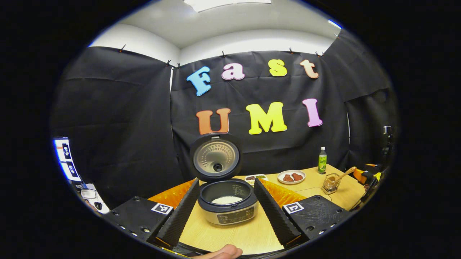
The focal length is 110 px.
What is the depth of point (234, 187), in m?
0.453
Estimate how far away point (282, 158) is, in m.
0.939
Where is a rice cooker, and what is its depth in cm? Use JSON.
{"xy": [228, 200], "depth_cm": 40.0}
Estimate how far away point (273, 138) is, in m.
0.963
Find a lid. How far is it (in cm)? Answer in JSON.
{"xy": [215, 148], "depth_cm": 45.5}
